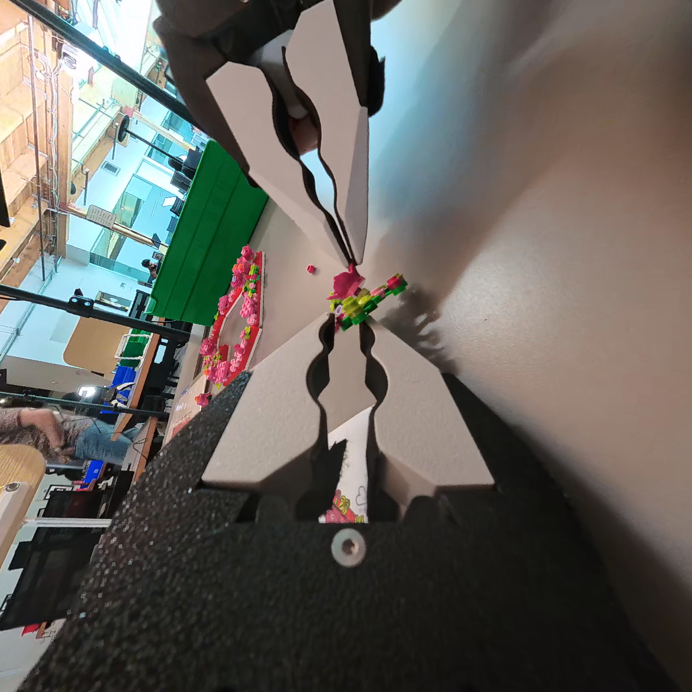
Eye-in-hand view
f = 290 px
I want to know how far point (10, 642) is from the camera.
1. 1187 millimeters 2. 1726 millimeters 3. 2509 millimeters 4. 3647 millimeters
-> 4.
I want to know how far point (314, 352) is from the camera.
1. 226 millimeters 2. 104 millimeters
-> 2.
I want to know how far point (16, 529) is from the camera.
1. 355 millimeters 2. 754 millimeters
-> 1.
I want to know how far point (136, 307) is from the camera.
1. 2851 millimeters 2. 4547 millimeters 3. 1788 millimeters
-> 1.
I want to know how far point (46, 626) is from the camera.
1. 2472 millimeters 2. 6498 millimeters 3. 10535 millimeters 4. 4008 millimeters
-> 1.
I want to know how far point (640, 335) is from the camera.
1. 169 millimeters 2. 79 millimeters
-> 2.
